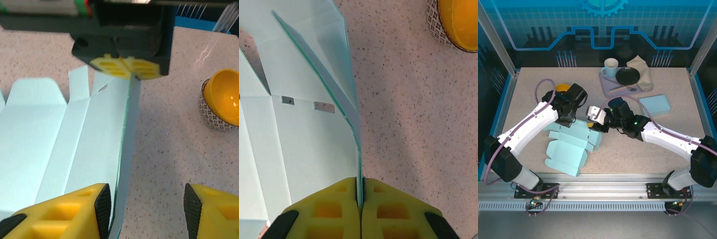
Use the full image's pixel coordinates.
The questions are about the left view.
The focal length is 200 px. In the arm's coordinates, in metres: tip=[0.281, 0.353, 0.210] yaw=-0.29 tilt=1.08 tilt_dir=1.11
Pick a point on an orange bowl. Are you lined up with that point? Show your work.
Orange bowl: at (229, 101)
Spot straight below the gripper: (100, 231)
Gap right in the picture ≈ 0.222 m
Gap up in the picture ≈ 0.228 m
Picture right, in the arm's axes = (cos(yaw), sin(yaw)) = (cos(-0.29), sin(-0.29)) = (0.958, -0.286)
Picture up, in the arm's axes = (-sin(yaw), cos(yaw)) = (0.286, 0.958)
Move = gap right · picture right + gap up · picture up = 0.222 · (0.958, -0.286) + 0.228 · (0.286, 0.958) = (0.278, 0.155) m
Goal = tip + move = (0.281, 0.353) + (0.278, 0.155) = (0.559, 0.508) m
Length of the move = √(0.278² + 0.155²) = 0.318 m
Lined up (within 0.02 m)? 0.318 ≥ 0.02, so no
